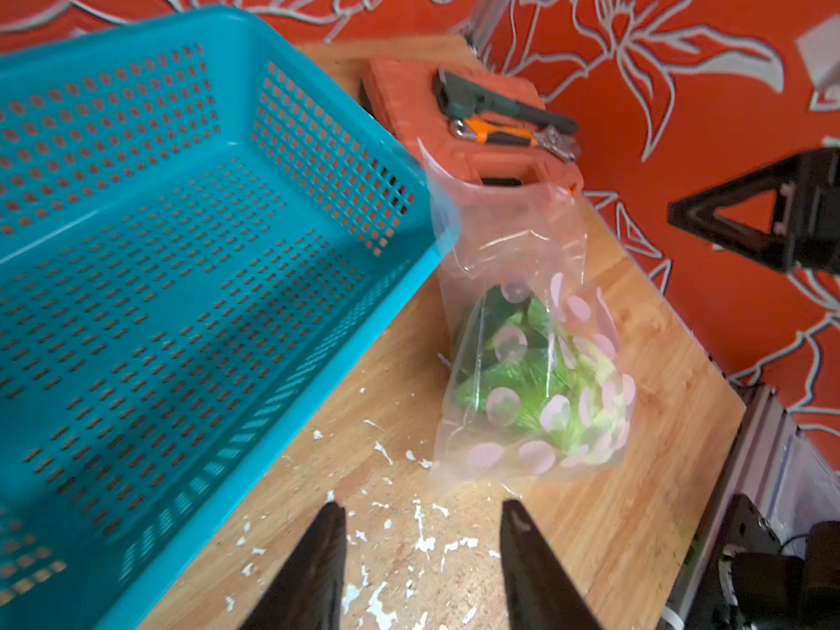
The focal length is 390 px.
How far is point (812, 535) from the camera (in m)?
0.364
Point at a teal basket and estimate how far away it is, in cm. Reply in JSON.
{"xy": [152, 243], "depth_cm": 31.1}
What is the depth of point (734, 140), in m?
0.510
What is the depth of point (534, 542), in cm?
7.9
